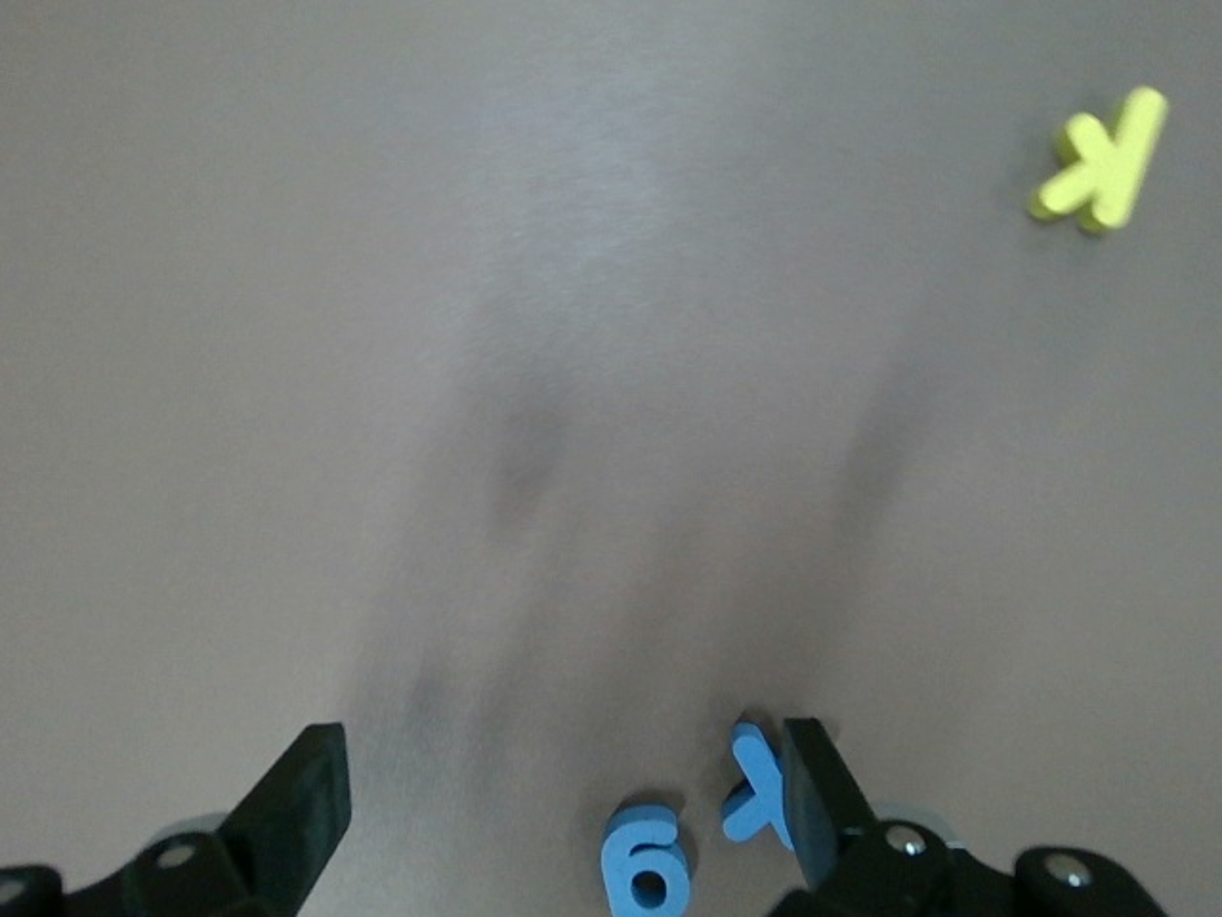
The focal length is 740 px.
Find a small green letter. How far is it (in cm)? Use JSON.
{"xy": [1096, 186], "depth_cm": 17.5}
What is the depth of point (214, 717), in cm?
20.4
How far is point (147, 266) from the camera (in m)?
0.189
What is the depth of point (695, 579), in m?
0.198
